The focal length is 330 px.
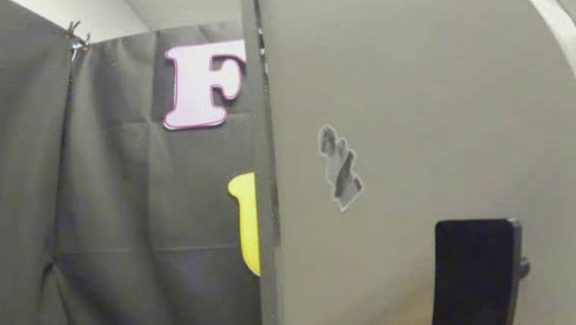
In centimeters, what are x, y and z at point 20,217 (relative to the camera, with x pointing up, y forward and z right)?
(-13.4, 61.6, -68.7)

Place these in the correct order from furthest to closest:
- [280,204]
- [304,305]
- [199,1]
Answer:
[199,1]
[280,204]
[304,305]

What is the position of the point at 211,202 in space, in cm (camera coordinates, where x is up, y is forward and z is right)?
(-12.0, 82.6, -20.0)

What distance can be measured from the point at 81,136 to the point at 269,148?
2.595 feet

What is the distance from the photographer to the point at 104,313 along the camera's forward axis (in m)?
0.69

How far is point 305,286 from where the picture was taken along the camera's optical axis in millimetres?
267

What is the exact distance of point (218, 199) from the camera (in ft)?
2.73

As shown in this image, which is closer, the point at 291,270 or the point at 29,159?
the point at 291,270

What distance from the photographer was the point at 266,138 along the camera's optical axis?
31.5 cm

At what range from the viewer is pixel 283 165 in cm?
30.8

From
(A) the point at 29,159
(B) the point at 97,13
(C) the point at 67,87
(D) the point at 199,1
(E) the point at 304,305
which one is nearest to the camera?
(E) the point at 304,305

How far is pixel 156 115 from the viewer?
34.77 inches

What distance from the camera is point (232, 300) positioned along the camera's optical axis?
29.70 inches

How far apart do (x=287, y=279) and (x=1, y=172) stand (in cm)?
78.6

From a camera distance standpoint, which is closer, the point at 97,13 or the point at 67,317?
the point at 67,317

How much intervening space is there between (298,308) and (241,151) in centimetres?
64.9

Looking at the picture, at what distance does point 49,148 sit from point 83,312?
0.56 meters

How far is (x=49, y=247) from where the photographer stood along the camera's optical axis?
688mm

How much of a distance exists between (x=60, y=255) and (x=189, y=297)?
1.329ft

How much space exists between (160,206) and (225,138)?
27.8cm

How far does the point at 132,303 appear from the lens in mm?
713

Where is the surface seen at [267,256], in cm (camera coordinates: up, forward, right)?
(-10.3, 30.0, -1.9)
